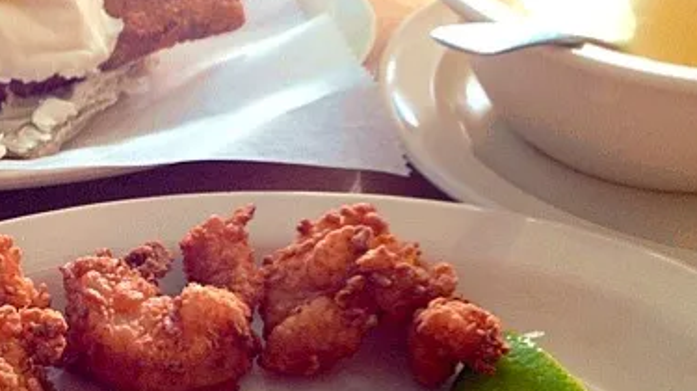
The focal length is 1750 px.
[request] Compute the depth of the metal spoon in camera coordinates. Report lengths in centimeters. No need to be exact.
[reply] 59
